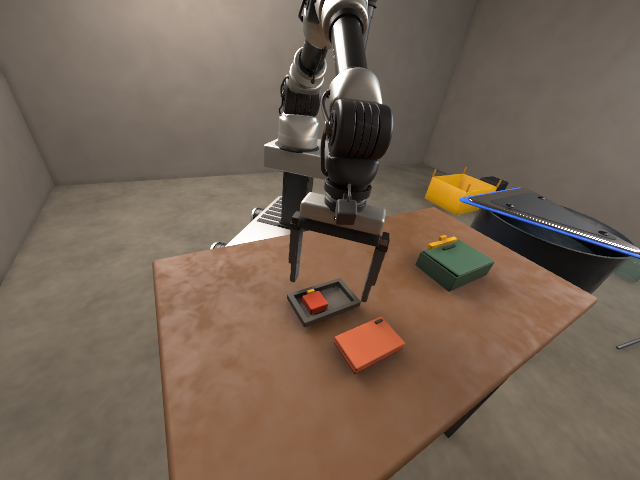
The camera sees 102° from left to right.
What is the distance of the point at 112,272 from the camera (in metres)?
1.553

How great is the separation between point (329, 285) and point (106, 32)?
2780 millimetres

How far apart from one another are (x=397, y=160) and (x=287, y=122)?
3.841 meters

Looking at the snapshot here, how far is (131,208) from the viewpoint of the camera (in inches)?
85.41

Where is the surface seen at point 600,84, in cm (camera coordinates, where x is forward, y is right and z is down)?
(266.4, 288.9, -160.2)

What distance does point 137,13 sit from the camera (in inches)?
79.14

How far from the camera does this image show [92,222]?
194.0 cm

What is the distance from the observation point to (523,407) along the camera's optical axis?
118.9cm

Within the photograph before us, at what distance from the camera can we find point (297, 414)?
0.331m

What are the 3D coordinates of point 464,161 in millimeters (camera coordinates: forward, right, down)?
(3999, 2235, -1214)

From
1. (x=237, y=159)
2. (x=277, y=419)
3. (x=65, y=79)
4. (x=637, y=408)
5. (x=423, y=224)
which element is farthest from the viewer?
(x=237, y=159)

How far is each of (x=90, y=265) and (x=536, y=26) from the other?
493.0cm

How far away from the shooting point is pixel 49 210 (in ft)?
6.553

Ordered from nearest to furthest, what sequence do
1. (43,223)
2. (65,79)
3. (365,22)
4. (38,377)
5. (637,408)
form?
(365,22)
(38,377)
(637,408)
(43,223)
(65,79)

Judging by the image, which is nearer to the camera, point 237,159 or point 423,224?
point 423,224

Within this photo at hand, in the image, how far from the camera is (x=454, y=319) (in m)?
0.502

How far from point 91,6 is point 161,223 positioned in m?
1.630

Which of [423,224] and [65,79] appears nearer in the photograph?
[423,224]

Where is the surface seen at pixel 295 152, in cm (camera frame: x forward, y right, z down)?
(86.1, -8.2, -29.1)

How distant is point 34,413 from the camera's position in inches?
37.08

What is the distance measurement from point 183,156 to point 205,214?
35.54 inches

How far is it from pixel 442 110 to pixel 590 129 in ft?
6.185

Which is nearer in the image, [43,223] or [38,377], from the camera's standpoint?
[38,377]
